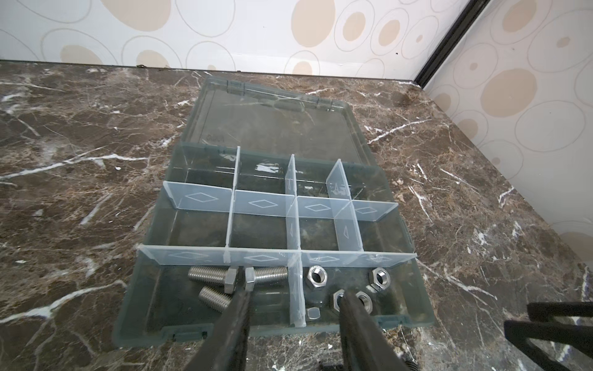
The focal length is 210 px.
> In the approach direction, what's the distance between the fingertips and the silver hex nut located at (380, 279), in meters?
Roughly 0.131 meters.
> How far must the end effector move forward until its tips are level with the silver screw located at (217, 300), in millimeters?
Roughly 78 millimeters.
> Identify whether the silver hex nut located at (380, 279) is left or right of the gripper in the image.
Going by the photo, right.
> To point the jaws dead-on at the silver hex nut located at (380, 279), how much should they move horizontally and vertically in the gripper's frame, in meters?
The gripper should go 0.115 meters to the right and 0.140 meters down.
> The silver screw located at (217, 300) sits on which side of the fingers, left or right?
From what I can see, left.
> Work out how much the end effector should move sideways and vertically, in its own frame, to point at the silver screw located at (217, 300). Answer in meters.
The in-plane displacement from the gripper axis to the silver screw located at (217, 300) amounts to 0.076 meters to the left and 0.103 meters down.
